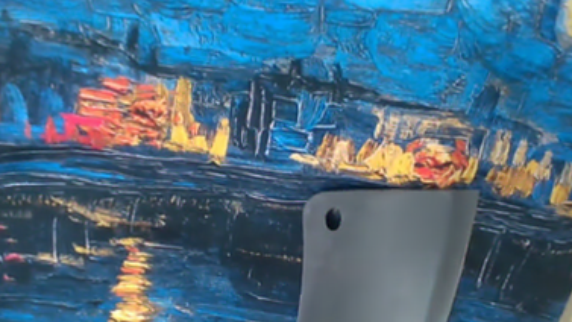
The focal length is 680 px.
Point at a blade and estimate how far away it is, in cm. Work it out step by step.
Location: (383, 263)
Edge pixels: (302, 276), (450, 311)
Size in the image = sqrt((450 - 302)^2 + (311 - 276)^2) = 152 px
True size: about 8.4 cm
Distance = focal length * true size / size in the image = 680 * 8.4 / 152 = 37.6 cm
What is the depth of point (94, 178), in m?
0.325
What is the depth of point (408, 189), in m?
0.336
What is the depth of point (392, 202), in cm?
33.6
